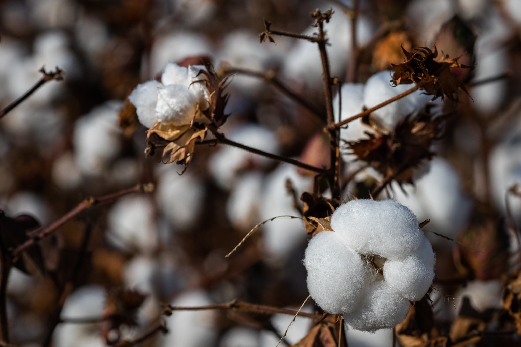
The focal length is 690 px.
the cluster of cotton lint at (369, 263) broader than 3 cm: yes
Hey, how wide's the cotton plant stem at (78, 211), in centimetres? 0.5 cm, roughly.
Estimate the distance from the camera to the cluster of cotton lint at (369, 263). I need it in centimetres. 37.6 cm or so.
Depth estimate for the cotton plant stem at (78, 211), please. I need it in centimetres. Maybe 47.2 cm.
